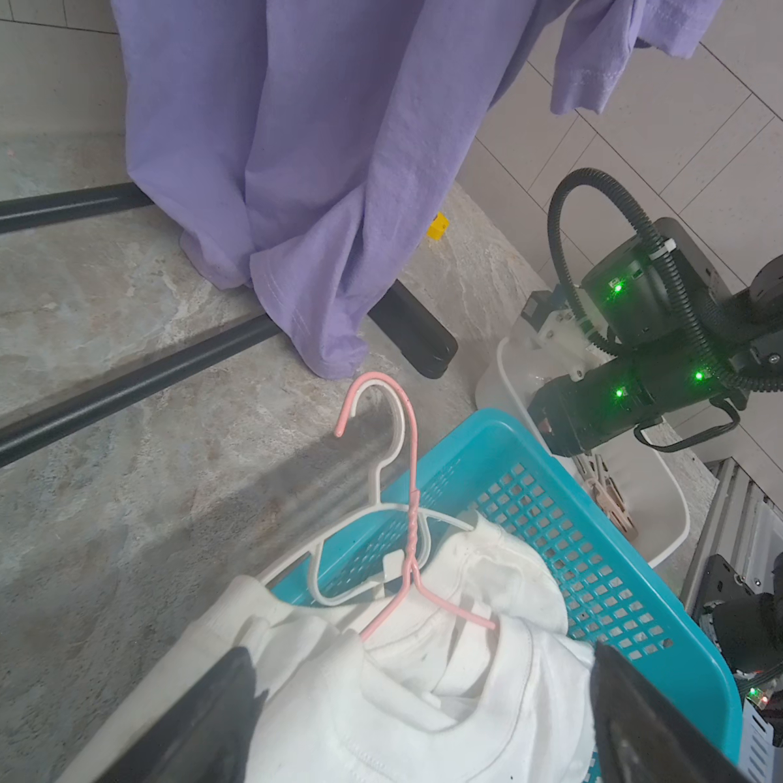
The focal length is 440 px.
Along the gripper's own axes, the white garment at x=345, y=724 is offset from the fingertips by 1.2 in to the left, 3.7 in down and 1.6 in forward.
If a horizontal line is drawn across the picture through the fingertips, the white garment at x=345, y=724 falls below it.
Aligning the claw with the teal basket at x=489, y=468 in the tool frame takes 2.0 in to the right and 4.2 in down.
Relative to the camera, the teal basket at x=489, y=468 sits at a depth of 13.6 in.
